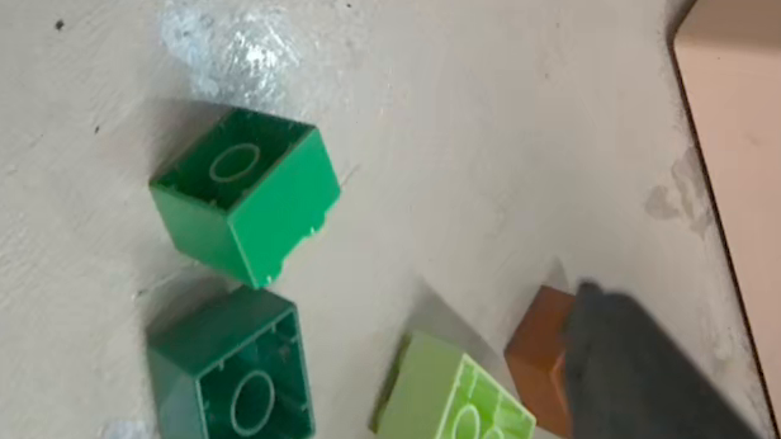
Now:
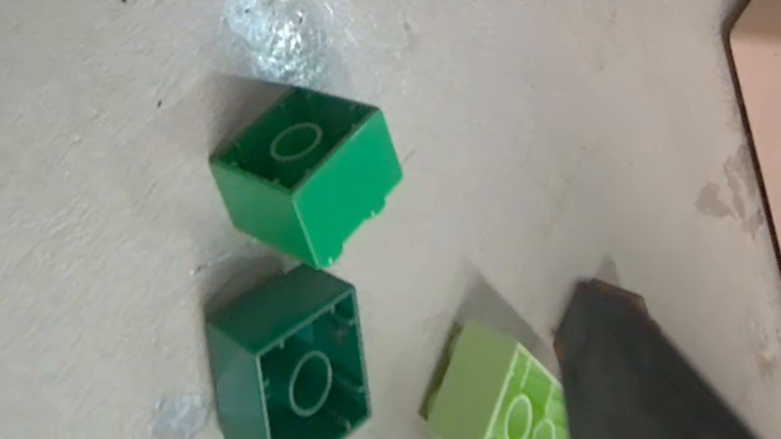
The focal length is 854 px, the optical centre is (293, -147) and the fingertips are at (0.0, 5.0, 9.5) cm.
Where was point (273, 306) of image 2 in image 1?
[215, 327]
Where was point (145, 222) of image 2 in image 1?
[83, 249]
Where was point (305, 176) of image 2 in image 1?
[241, 196]
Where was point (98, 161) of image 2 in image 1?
[34, 190]
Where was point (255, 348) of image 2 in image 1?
[195, 370]
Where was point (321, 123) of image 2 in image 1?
[260, 143]
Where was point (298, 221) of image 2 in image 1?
[235, 241]
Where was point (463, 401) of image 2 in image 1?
[411, 413]
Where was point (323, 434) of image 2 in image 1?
out of view
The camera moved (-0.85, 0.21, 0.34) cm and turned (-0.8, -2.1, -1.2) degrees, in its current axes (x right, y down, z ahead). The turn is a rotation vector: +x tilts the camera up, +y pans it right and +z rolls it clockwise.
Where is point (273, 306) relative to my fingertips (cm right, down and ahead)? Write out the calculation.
In image 1: (215, 327)
Lens distortion: small
With the camera's turn undone = (215, 327) rotated by (0.8, 2.1, 1.2) degrees = (237, 309)
Parallax in x = 237 - 273 = -36 px
Pixels from centre = 237 - 293 = -56 px
Depth = (focal length * move right - pixels from centre * move ahead) / parallax = (854 * (-0.85) - (-56) * 0.34) / (-36) = (-725.9 - (-19.04)) / (-36) = -706.86 / (-36) = 19.6 cm
Right of the camera: about -0.5 cm
Down from the camera: about 9.8 cm
Offset = (right, down, depth) - fingertips = (-0.5, 9.8, 19.6) - (0.0, 5.0, 9.5) = (-0.5, 4.8, 10.1) cm
Between the fingers? no
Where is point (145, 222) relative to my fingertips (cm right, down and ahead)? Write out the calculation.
In image 1: (83, 249)
Lens distortion: small
With the camera's turn undone = (83, 249) rotated by (0.8, 2.1, 1.2) degrees = (109, 227)
Parallax in x = 109 - 145 = -36 px
Pixels from centre = 109 - 293 = -184 px
Depth = (focal length * move right - pixels from centre * move ahead) / parallax = (854 * (-0.85) - (-184) * 0.34) / (-36) = (-725.9 - (-62.56)) / (-36) = -663.34 / (-36) = 18.4 cm
Right of the camera: about -3.2 cm
Down from the camera: about 7.5 cm
Offset = (right, down, depth) - fingertips = (-3.2, 7.5, 18.4) - (0.0, 5.0, 9.5) = (-3.2, 2.5, 8.9) cm
Between the fingers? no
